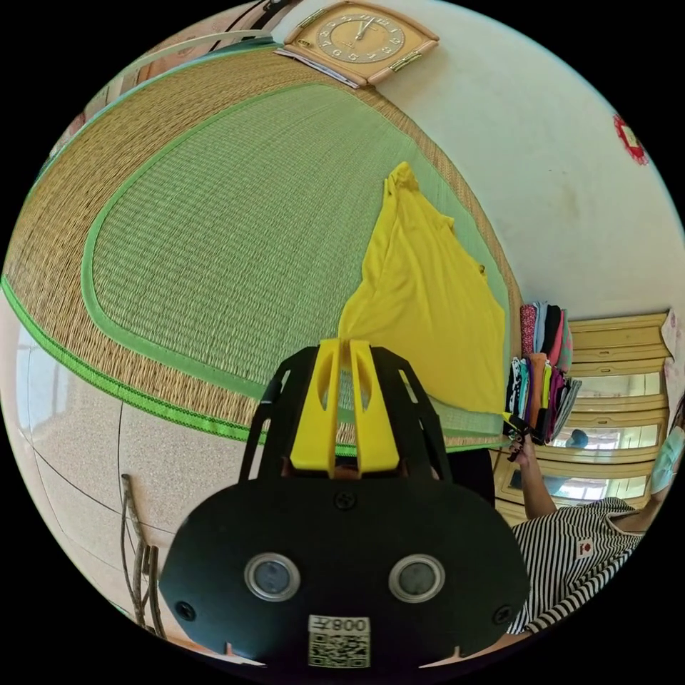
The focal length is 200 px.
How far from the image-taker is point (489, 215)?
0.749 meters

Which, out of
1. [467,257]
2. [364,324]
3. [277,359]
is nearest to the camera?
[277,359]

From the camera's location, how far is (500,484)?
1150mm

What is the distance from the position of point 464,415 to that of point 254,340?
0.481 metres

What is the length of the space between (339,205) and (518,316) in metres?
1.353

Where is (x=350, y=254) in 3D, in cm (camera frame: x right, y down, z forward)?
(0.7, -12.4, 25.1)

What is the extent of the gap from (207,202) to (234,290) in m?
0.110

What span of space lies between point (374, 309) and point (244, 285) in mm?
161

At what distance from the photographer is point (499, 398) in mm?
595

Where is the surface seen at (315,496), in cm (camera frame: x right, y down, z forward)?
(-0.9, 4.2, 4.7)

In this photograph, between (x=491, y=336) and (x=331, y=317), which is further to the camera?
(x=491, y=336)

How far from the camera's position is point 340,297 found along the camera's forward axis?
0.778ft

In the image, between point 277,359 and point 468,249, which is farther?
point 468,249

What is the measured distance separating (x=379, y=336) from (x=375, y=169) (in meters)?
0.348

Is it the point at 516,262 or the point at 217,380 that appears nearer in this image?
the point at 217,380

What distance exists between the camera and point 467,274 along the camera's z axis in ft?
1.552

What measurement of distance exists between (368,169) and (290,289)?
1.034 feet

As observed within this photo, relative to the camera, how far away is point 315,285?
21.8cm

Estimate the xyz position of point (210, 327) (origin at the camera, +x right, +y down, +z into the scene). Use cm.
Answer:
(-11.7, -1.8, 15.0)

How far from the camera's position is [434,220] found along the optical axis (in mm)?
384

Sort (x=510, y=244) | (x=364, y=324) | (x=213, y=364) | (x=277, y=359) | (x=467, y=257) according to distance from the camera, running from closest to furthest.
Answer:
(x=213, y=364) < (x=277, y=359) < (x=364, y=324) < (x=467, y=257) < (x=510, y=244)

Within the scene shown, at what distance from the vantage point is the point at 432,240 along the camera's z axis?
36.9cm

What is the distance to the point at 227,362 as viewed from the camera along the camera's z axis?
15.8cm
